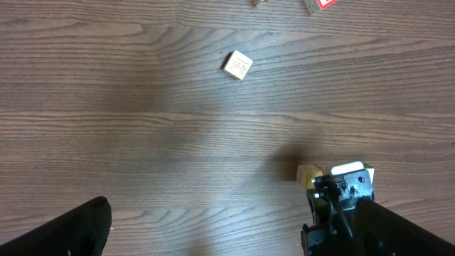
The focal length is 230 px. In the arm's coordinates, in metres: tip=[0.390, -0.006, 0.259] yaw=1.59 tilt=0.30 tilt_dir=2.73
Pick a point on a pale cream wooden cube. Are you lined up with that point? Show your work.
Pale cream wooden cube: pixel (239, 62)
Going straight down, the gripper lands at: (205, 118)
Error right in the picture ≈ 0.045 m
Error up in the picture ≈ 0.080 m
Picture right, in the arm's axes = (cos(yaw), sin(yaw)) = (cos(1.59), sin(1.59)) = (-0.019, 1.000)
Picture up, in the arm's axes = (-sin(yaw), cos(yaw)) = (-1.000, -0.019)
Move = error right × picture right + error up × picture up = 0.045 × (-0.019, 1.000) + 0.080 × (-1.000, -0.019) = (-0.081, 0.043) m
New position = tip + move = (0.390, -0.006) + (-0.081, 0.043) = (0.309, 0.037) m
Length of the move = √((-0.081)² + 0.043²) = 0.092 m
Lined up (within 0.02 m)? 0.092 ≥ 0.02, so no
